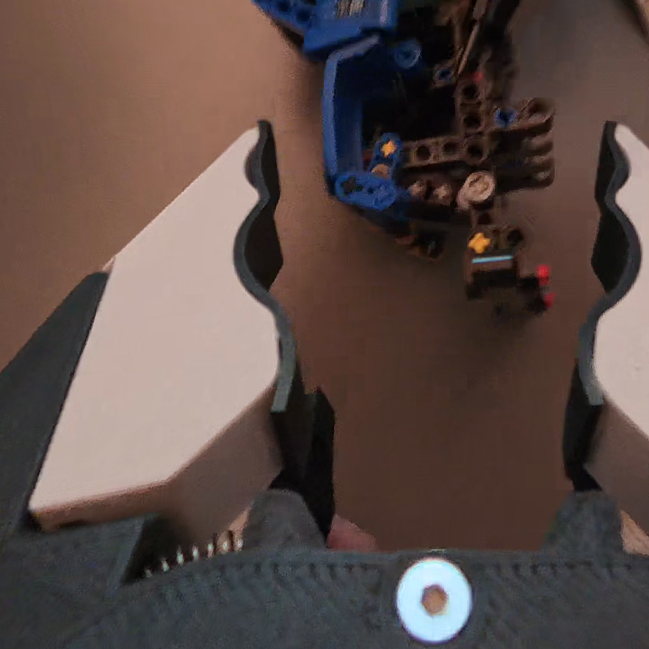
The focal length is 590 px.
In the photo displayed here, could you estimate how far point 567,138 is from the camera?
202mm

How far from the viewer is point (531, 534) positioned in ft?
0.677

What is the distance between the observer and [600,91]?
0.656 ft

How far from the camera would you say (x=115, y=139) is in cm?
21.8

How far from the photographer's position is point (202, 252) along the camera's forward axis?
0.098 m

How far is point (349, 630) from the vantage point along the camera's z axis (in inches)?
2.15
